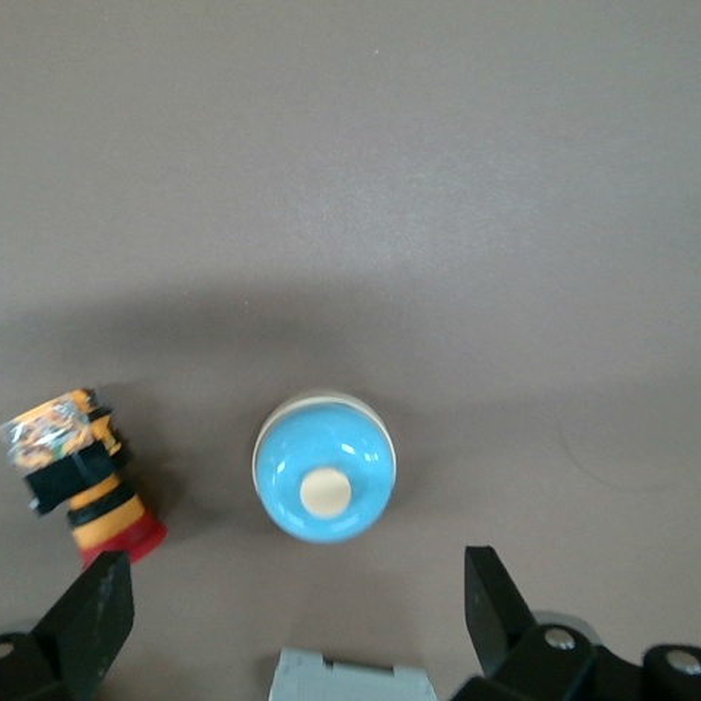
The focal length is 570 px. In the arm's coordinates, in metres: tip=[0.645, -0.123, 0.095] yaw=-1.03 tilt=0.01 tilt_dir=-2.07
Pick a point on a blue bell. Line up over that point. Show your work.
Blue bell: at (324, 469)
Where the gripper would land: (304, 489)
Error right in the picture ≈ 0.008 m
Error up in the picture ≈ 0.007 m
Picture right, in the arm's axes = (cos(yaw), sin(yaw)) = (cos(-1.03), sin(-1.03)) = (0.515, -0.857)
Picture up, in the arm's axes = (-sin(yaw), cos(yaw)) = (0.857, 0.515)
Move = error right × picture right + error up × picture up = 0.008 × (0.515, -0.857) + 0.007 × (0.857, 0.515) = (0.010, -0.003) m
Target = tip + move = (0.645, -0.123) + (0.010, -0.003) = (0.655, -0.126) m
Length of the move = √(0.010² + (-0.003)²) = 0.010 m
Lined up to begin with (within 0.02 m)? 0.010 < 0.02, so yes
